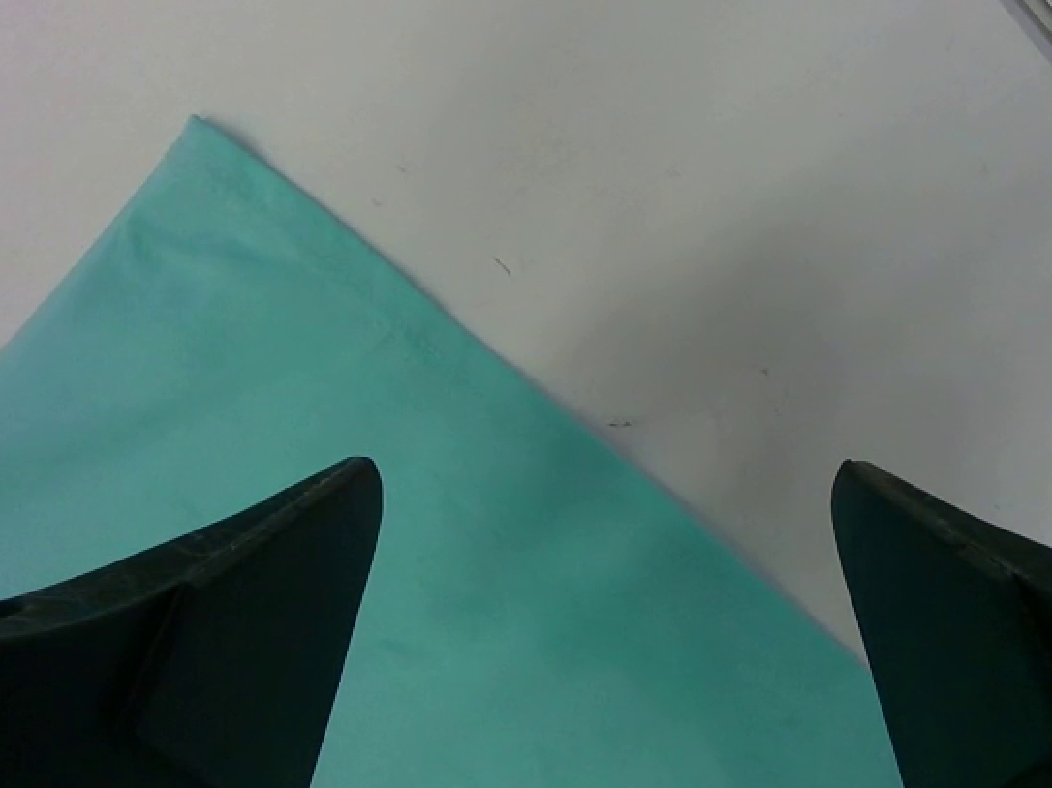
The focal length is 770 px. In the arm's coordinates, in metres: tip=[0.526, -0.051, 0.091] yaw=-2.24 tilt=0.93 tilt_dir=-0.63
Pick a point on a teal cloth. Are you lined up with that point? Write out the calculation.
Teal cloth: pixel (568, 666)
Going straight down, the gripper lands at: (609, 448)
Offset right in the image ≈ -0.013 m
Offset up in the image ≈ -0.066 m
Image right, in the arm's axes = (cos(yaw), sin(yaw)) = (cos(-2.24), sin(-2.24)) = (-0.620, -0.784)
Image up, in the arm's axes = (-sin(yaw), cos(yaw)) = (0.784, -0.620)
Move = offset right * image right + offset up * image up = -0.013 * (-0.620, -0.784) + (-0.066) * (0.784, -0.620) = (-0.044, 0.051) m
Goal = tip + move = (0.526, -0.051) + (-0.044, 0.051) = (0.482, 0.000) m
Distance to move = sqrt((-0.044)^2 + 0.051^2) = 0.067 m
Lined up (within 0.02 m)? 0.067 >= 0.02, so no
